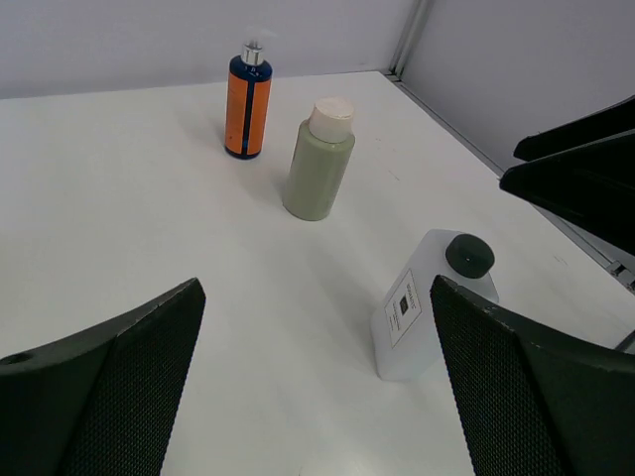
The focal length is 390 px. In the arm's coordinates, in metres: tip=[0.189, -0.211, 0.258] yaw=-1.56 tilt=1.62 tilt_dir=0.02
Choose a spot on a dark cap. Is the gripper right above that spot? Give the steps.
Dark cap: pixel (468, 253)
Where the gripper would land: (254, 454)
Error right in the image ≈ 0.136 m
Error up in the image ≈ 0.106 m
Image right, in the arm's axes = (cos(yaw), sin(yaw)) = (cos(-1.56), sin(-1.56)) = (0.011, -1.000)
Image up, in the arm's axes = (-sin(yaw), cos(yaw)) = (1.000, 0.011)
Move = error right × image right + error up × image up = 0.136 × (0.011, -1.000) + 0.106 × (1.000, 0.011) = (0.107, -0.135) m
New position = tip + move = (0.189, -0.211) + (0.107, -0.135) = (0.296, -0.346) m
Length of the move = √(0.107² + (-0.135)²) = 0.172 m
Lined up (within 0.02 m)? 0.172 ≥ 0.02, so no
